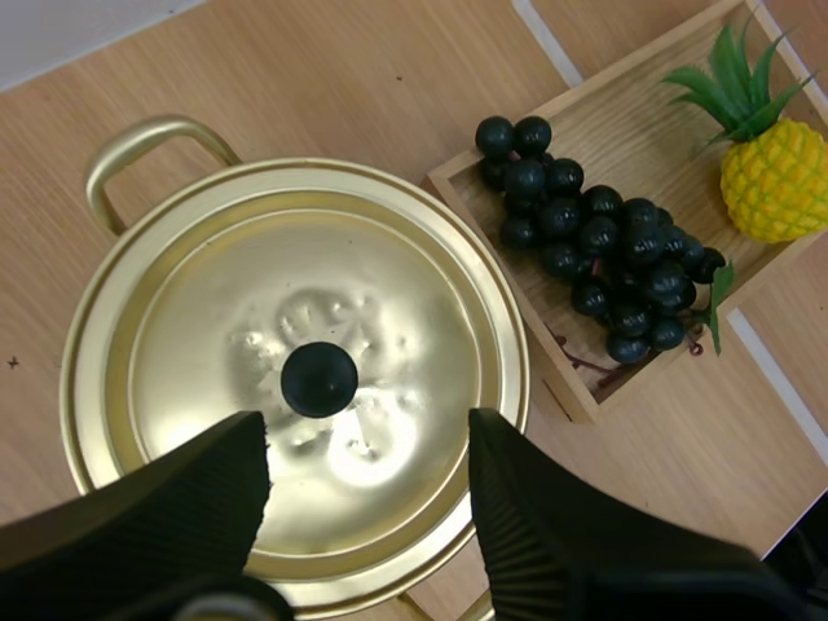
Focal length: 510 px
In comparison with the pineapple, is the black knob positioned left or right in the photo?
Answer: left
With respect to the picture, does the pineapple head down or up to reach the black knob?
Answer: down
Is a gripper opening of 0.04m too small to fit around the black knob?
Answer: No.
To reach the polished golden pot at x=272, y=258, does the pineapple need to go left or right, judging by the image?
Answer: left
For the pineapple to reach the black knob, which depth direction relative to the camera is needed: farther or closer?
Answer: closer
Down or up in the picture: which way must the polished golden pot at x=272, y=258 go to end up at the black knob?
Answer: down
